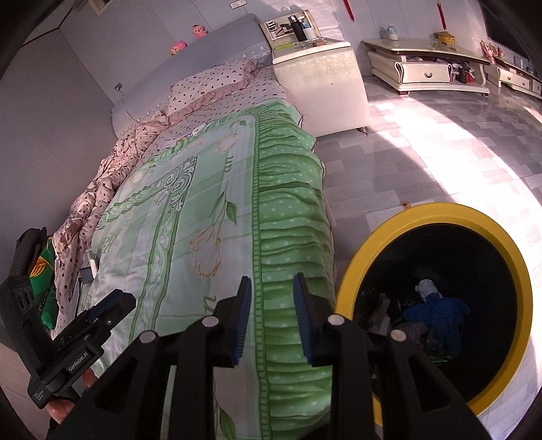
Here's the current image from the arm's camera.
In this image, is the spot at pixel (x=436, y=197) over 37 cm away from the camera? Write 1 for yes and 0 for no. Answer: 1
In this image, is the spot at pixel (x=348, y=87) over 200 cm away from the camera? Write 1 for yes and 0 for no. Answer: 0
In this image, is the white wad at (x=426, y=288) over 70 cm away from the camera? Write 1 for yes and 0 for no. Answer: 0
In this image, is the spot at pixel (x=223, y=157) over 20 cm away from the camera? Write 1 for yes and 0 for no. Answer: 1
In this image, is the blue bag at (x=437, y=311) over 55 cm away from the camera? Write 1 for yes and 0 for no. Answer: 0
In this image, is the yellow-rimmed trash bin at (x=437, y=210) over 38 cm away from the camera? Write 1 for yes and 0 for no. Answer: 0
